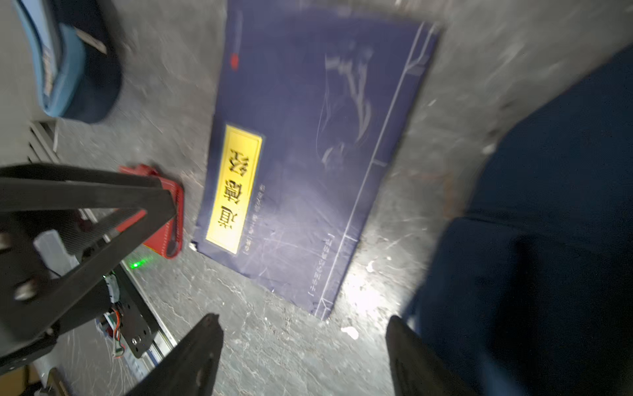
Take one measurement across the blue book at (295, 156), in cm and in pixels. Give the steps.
Physical size ≈ 13.2 cm
Edge pixels: (210, 141), (385, 172)
Size in the image = √((385 − 210)² + (172 − 141)²) = 178 px
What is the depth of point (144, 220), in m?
0.123
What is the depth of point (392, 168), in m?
0.139
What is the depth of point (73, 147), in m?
0.330
